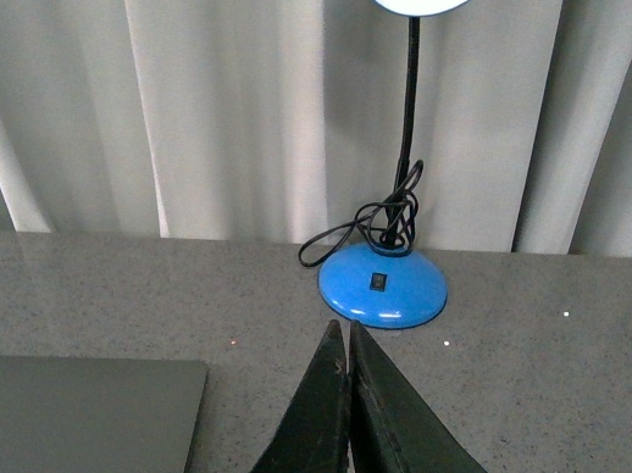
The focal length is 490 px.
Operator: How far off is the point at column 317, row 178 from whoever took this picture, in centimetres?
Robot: 55.3 centimetres.
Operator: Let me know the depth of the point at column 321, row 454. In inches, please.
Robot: About 2.6 inches.
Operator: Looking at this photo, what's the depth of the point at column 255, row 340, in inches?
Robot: Roughly 18.4 inches.
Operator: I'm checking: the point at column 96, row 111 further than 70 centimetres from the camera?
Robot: No.
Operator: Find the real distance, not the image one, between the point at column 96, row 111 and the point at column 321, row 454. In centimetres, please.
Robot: It comes to 58.1 centimetres.
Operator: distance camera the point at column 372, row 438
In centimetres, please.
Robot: Somewhere near 7.7 centimetres.
